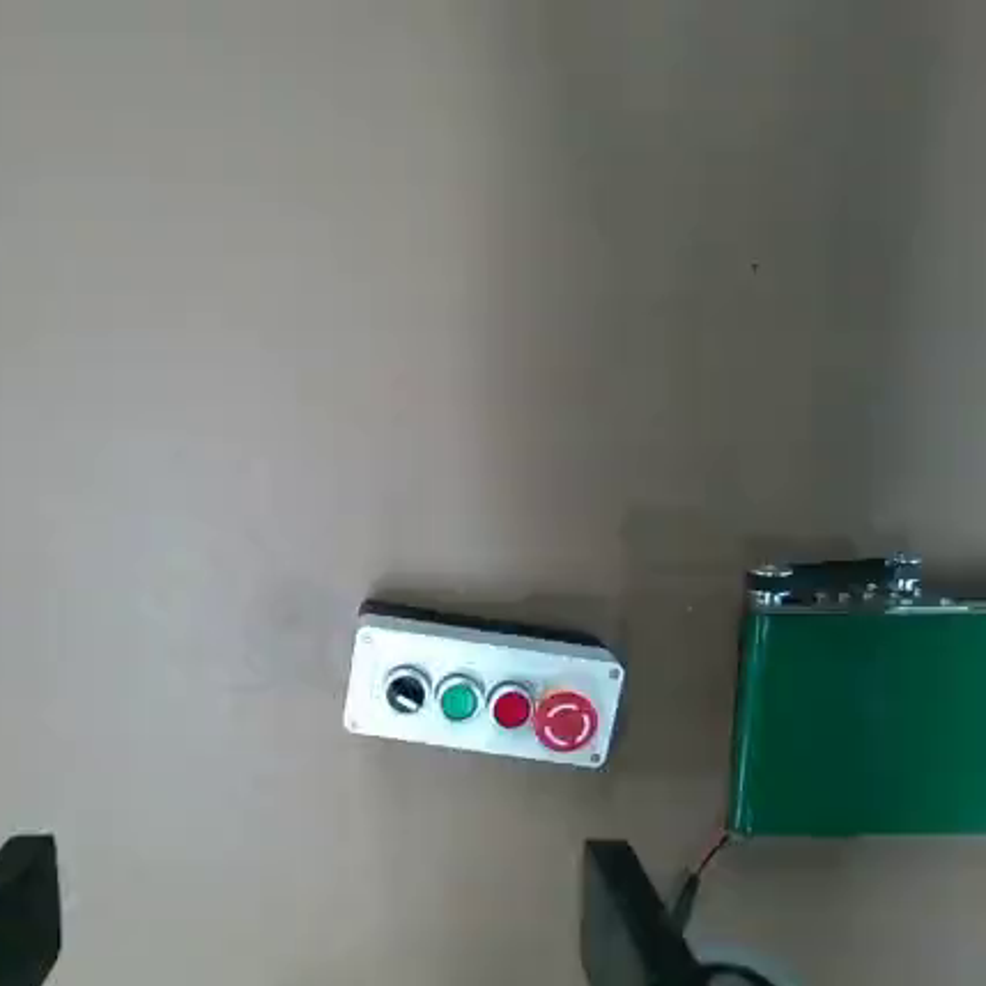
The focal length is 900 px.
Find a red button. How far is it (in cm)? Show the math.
Location: (566, 722)
Opposite edges: (543, 699), (587, 743)
Apparent size = √((587 − 543)² + (743 − 699)²) = 62 px
Real size ≈ 3.8 cm
Distance = focal length × real size / apparent size = 900 × 3.8 / 62 = 55.2 cm
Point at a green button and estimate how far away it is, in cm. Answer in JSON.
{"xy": [458, 699], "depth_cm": 55.4}
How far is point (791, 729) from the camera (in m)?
0.569
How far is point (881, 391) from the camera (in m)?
0.589
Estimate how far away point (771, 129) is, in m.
0.556
